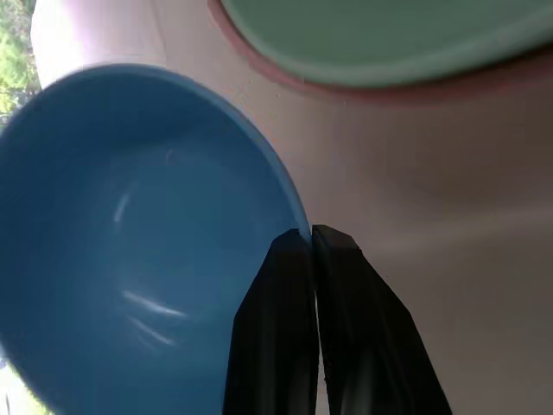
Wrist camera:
Quick sanity check: the surface at (98, 348) more than 0.1 meters out from the camera? Answer yes or no.
Answer: Yes
Any idea how far the surface at (410, 329) is from the surface at (136, 197)? Answer in a sentence.
Answer: It comes to 0.119 meters.
Is it the surface at (37, 107) or the surface at (339, 304) that's farther from the camera? Answer in a sentence.
Answer: The more distant is the surface at (37, 107).
Please report the distance between the lens and the surface at (359, 284). Tell me briefly.
Answer: 0.069 meters, roughly.
